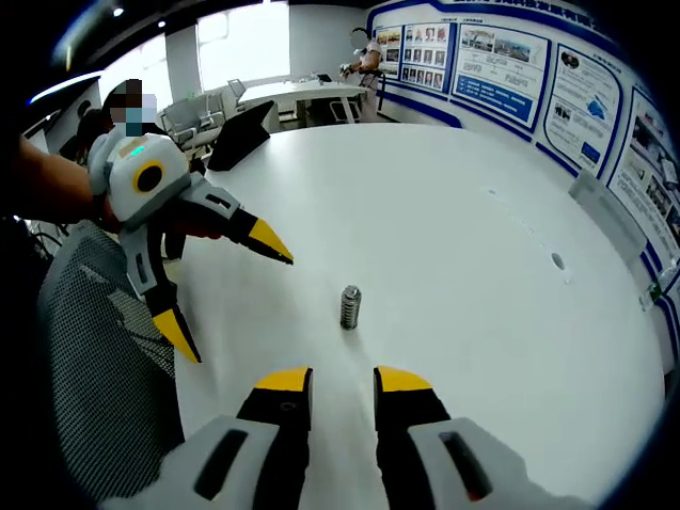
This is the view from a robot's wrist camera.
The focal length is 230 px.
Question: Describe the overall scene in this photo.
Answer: A wide, fisheye view shows a white table with a small metal spring standing on it, and the camera's own gripper with yellow-tipped fingers at the bottom. Another yellow-tipped gripper reaches in from the left, near a person whose face is pixelated. Behind the table is a bright room with windows, chairs, another table and a wall covered in blue and white display panels.

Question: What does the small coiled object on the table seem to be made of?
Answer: Shiny metal

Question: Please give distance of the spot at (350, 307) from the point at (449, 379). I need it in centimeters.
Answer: Around 12.0 cm.

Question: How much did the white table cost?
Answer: The photo can't tell that.

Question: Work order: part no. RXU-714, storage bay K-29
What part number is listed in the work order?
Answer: RXU-714

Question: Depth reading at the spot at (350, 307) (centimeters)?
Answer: The spot at (350, 307) sits about 18.1 cm away.

